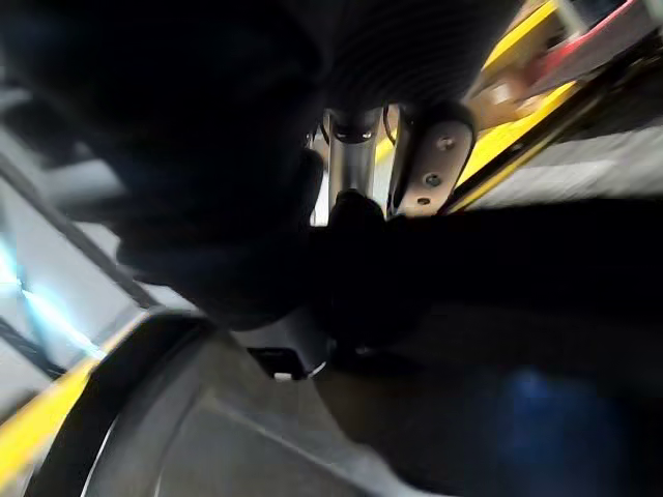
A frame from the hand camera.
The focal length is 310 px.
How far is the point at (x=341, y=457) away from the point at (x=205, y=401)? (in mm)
58 mm.
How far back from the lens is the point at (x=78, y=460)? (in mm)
133 mm.
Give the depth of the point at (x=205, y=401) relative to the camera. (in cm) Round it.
13 cm.
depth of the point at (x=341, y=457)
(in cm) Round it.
11 cm.
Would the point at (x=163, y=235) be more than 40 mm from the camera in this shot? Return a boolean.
True
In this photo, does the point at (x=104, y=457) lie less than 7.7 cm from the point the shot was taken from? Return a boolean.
False
